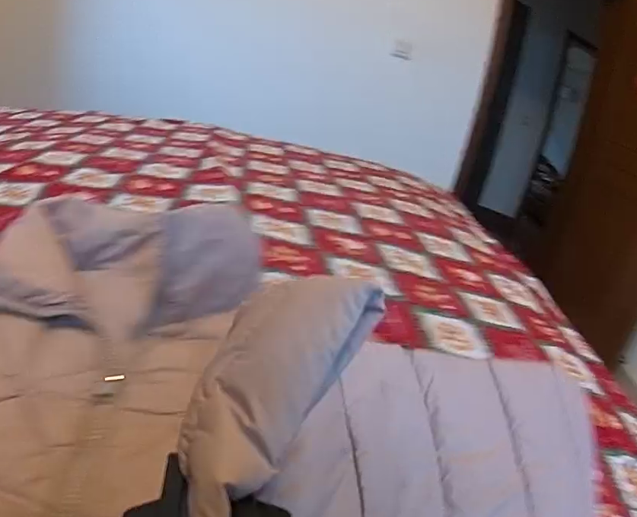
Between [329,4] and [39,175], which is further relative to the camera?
[329,4]

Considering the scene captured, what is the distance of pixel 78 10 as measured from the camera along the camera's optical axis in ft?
5.482

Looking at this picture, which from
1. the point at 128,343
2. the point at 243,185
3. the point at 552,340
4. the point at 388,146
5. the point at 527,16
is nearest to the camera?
the point at 128,343

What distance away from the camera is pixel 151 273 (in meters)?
0.384

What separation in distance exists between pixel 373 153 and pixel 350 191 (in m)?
1.326

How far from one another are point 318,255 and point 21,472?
1.479ft

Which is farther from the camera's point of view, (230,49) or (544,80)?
(544,80)

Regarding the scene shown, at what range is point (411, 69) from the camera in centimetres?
207.0

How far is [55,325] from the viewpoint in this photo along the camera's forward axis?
0.938ft

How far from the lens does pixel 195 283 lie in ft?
1.070

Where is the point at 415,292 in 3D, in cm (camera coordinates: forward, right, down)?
(57.0, 12.0, 3.8)

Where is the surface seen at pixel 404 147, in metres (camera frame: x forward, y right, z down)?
(2.222, 0.433, -0.546)

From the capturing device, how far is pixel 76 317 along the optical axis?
293 mm

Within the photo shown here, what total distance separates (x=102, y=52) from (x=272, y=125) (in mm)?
829

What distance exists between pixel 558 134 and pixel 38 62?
4.026 m

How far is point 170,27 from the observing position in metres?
1.811

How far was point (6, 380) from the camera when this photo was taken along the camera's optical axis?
0.706 ft

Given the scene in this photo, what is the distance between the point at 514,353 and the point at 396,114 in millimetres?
1826

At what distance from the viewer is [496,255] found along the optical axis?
84.6cm

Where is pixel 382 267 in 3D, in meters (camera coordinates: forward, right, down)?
(0.614, 0.084, 0.010)

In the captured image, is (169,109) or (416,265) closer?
(416,265)

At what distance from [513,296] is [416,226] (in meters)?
0.231

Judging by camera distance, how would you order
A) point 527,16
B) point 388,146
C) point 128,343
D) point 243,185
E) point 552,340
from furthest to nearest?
point 527,16
point 388,146
point 243,185
point 552,340
point 128,343
